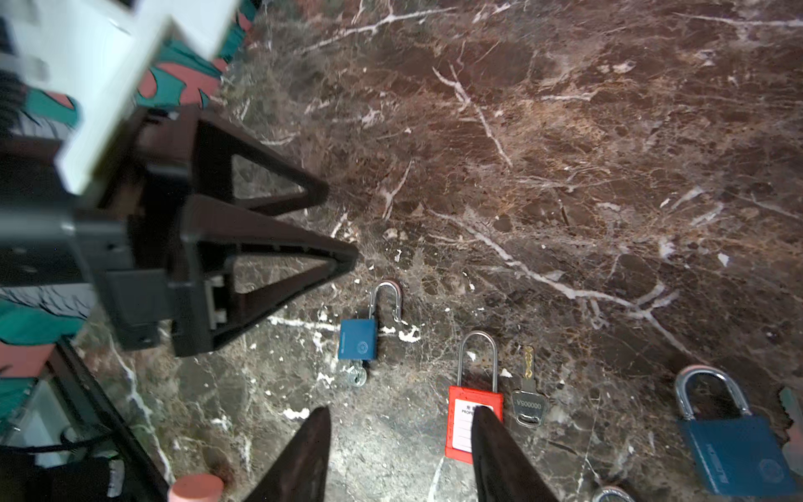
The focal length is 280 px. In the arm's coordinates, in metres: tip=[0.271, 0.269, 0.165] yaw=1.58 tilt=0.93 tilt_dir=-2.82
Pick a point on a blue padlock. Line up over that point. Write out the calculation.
Blue padlock: pixel (358, 330)
Spot straight below the gripper: (468, 400)
Offset right in the image: about -0.093 m
Offset up in the image: about 0.056 m
Image right, in the arm's axes = (cos(yaw), sin(yaw)) = (cos(1.58), sin(1.58)) = (-0.009, 1.000)
Image up, in the arm's axes = (-sin(yaw), cos(yaw)) = (-1.000, -0.009)
Move = offset right * image right + offset up * image up = -0.093 * (-0.009, 1.000) + 0.056 * (-1.000, -0.009) = (-0.055, -0.094) m
New position = tip + move = (0.271, 0.269) + (-0.055, -0.094) = (0.216, 0.175) m
Length of the move = sqrt((-0.055)^2 + (-0.094)^2) = 0.109 m
Already lined up (within 0.02 m)? 0.109 >= 0.02, so no
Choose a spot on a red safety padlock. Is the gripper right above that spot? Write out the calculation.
Red safety padlock: pixel (461, 421)
Spot straight below the gripper: (468, 400)
Offset right in the image: about -0.003 m
Offset up in the image: about -0.012 m
Image right, in the arm's axes = (cos(yaw), sin(yaw)) = (cos(1.58), sin(1.58)) = (-0.009, 1.000)
Image up, in the arm's axes = (-sin(yaw), cos(yaw)) = (-1.000, -0.009)
Move = offset right * image right + offset up * image up = -0.003 * (-0.009, 1.000) + (-0.012) * (-1.000, -0.009) = (0.012, -0.003) m
New position = tip + move = (0.271, 0.269) + (0.012, -0.003) = (0.283, 0.266) m
Length of the move = sqrt(0.012^2 + (-0.003)^2) = 0.012 m
Lined up (within 0.02 m)? 0.012 < 0.02, so yes
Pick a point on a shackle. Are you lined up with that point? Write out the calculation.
Shackle: pixel (478, 331)
Spot straight below the gripper: (468, 400)
Offset right in the image: about 0.015 m
Offset up in the image: about 0.047 m
Image right, in the arm's axes = (cos(yaw), sin(yaw)) = (cos(1.58), sin(1.58)) = (-0.009, 1.000)
Image up, in the arm's axes = (-sin(yaw), cos(yaw)) = (-1.000, -0.009)
Move = offset right * image right + offset up * image up = 0.015 * (-0.009, 1.000) + 0.047 * (-1.000, -0.009) = (-0.047, 0.015) m
New position = tip + move = (0.271, 0.269) + (-0.047, 0.015) = (0.224, 0.284) m
Length of the move = sqrt((-0.047)^2 + 0.015^2) = 0.049 m
Lined up (within 0.02 m)? 0.049 >= 0.02, so no
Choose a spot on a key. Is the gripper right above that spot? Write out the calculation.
Key: pixel (531, 403)
Spot straight below the gripper: (468, 400)
Offset right in the image: about 0.046 m
Offset up in the image: about -0.001 m
Image right, in the arm's axes = (cos(yaw), sin(yaw)) = (cos(1.58), sin(1.58)) = (-0.009, 1.000)
Image up, in the arm's axes = (-sin(yaw), cos(yaw)) = (-1.000, -0.009)
Move = offset right * image right + offset up * image up = 0.046 * (-0.009, 1.000) + (-0.001) * (-1.000, -0.009) = (0.001, 0.046) m
New position = tip + move = (0.271, 0.269) + (0.001, 0.046) = (0.272, 0.315) m
Length of the move = sqrt(0.001^2 + 0.046^2) = 0.046 m
Lined up (within 0.02 m)? 0.046 >= 0.02, so no
